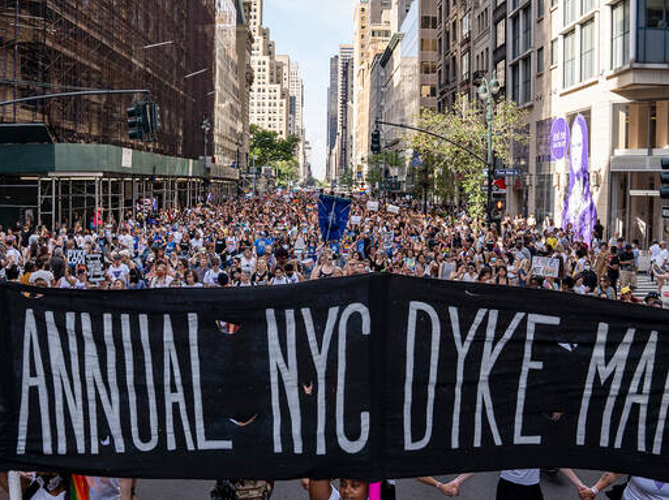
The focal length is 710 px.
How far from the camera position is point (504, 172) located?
34.6 meters

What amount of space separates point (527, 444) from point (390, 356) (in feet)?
3.26

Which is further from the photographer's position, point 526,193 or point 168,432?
point 526,193

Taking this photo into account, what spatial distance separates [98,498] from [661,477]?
4232 mm

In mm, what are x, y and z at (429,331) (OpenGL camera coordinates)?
(557, -477, -4203)

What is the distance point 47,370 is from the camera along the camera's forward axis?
4.20 m

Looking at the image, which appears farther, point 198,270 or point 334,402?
point 198,270

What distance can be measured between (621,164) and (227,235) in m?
21.6

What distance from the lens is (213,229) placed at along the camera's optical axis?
3238cm

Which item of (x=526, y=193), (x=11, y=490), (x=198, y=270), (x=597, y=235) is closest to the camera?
(x=11, y=490)

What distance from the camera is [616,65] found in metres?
35.8

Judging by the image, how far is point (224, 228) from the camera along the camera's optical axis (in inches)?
1289

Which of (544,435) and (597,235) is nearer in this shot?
(544,435)

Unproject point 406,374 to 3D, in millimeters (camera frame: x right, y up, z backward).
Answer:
(418, -728, -4193)

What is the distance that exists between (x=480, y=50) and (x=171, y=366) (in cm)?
6485

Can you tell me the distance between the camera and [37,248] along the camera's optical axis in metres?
20.6

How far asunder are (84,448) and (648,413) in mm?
3376

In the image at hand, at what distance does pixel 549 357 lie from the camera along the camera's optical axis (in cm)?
432

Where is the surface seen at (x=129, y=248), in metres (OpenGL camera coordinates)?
(-6.60, 0.06, -22.58)

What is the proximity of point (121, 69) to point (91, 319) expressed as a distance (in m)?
46.5

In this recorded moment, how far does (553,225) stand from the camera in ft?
138

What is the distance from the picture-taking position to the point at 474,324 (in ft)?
13.9

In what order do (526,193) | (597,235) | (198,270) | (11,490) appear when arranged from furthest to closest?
(526,193) > (597,235) > (198,270) > (11,490)
